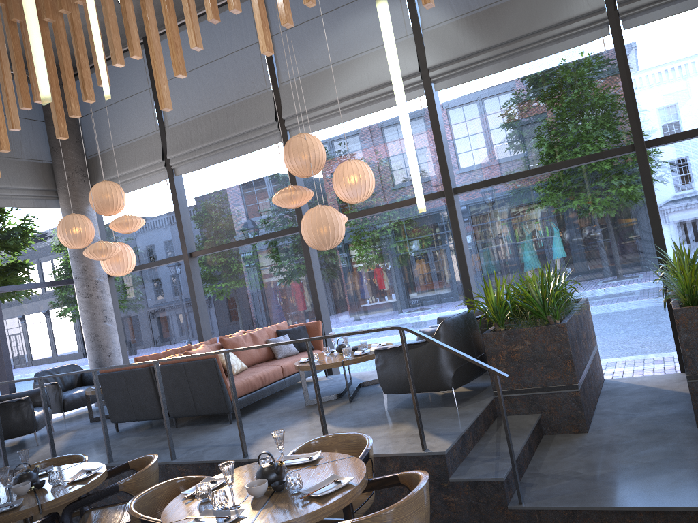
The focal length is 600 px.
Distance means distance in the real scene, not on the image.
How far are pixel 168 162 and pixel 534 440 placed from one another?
21.8 feet

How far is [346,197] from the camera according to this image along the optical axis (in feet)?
21.4

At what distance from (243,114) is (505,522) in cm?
634

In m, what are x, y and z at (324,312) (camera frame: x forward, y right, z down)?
(8.08, -0.33, 0.69)

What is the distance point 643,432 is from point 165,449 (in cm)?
406

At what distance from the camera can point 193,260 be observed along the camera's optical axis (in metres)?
9.06

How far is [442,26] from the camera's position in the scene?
277 inches

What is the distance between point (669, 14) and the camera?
6.03m

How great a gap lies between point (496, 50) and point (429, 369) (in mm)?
3820

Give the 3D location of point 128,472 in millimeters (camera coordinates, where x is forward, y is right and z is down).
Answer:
(5296, -1932, 1854)

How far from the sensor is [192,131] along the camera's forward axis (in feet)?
28.8

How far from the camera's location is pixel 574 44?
21.1ft

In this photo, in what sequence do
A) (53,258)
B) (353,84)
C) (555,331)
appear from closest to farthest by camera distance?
1. (555,331)
2. (353,84)
3. (53,258)

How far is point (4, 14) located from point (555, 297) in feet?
20.2

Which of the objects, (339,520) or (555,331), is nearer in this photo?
(339,520)

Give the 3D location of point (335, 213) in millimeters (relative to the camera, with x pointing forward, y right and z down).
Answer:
(6287, -145, -500)

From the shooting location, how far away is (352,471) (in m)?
3.23

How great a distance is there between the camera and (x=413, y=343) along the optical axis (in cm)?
512

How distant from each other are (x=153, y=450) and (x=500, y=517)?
10.8ft

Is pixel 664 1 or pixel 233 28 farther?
pixel 233 28

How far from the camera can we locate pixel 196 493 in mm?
3191

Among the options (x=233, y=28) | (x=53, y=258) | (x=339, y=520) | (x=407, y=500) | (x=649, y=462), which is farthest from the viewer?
(x=53, y=258)

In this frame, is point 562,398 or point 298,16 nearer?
point 562,398
